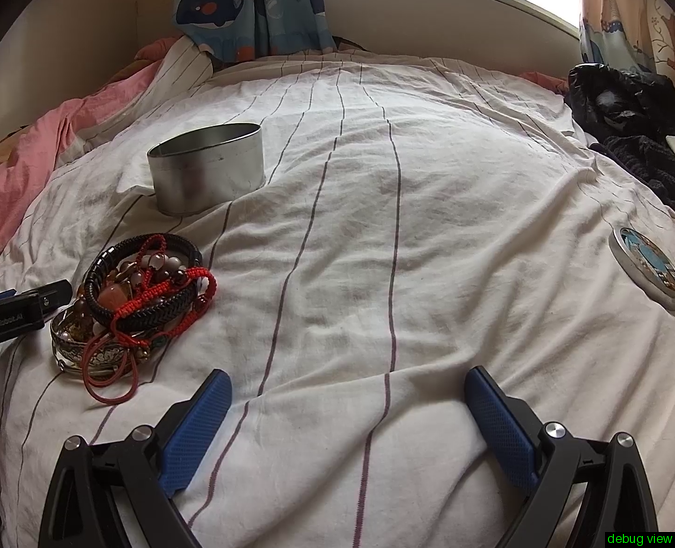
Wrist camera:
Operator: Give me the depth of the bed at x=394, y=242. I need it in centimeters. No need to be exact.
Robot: 16 cm
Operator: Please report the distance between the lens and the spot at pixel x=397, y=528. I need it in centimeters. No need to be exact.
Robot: 6 cm
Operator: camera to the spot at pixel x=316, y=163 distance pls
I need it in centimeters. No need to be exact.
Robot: 22 cm
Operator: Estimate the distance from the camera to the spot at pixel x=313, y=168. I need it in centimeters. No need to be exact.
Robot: 21 cm
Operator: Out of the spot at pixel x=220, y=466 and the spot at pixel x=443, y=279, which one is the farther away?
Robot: The spot at pixel x=443, y=279
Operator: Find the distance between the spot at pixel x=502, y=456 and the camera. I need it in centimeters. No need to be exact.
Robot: 7 cm
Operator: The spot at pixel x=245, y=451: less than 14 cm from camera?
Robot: Yep
